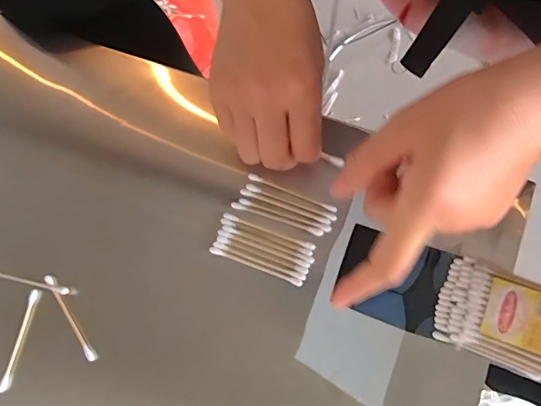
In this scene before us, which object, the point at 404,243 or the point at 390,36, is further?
the point at 390,36

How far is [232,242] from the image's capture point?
12.75 inches

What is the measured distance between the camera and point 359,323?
1.012 ft

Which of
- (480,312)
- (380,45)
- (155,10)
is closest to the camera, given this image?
(480,312)

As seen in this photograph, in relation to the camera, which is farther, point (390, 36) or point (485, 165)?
point (390, 36)

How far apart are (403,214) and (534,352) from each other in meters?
0.16

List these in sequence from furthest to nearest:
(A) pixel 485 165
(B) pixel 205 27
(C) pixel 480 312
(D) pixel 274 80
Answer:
(B) pixel 205 27, (C) pixel 480 312, (D) pixel 274 80, (A) pixel 485 165

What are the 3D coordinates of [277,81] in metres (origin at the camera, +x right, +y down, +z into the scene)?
(0.005, -0.074, 0.264)

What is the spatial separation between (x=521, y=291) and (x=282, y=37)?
0.757 feet

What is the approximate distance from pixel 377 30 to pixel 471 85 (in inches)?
27.68

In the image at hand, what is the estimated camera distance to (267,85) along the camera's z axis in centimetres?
26.6

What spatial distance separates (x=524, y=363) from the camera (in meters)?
0.28

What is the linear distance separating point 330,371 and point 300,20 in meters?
0.23

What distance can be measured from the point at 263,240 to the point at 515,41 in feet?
0.92

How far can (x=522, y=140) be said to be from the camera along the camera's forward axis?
212 mm

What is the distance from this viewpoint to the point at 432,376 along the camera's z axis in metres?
0.31

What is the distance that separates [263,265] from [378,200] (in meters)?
0.10

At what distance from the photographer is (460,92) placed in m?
0.21

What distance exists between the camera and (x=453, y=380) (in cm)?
30.4

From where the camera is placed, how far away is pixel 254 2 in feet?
0.90

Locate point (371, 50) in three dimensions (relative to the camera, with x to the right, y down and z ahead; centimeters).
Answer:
(19.9, -30.1, 85.1)

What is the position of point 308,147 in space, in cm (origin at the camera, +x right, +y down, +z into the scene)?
(2.5, -3.7, 28.5)

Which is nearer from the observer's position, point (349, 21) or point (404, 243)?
point (404, 243)
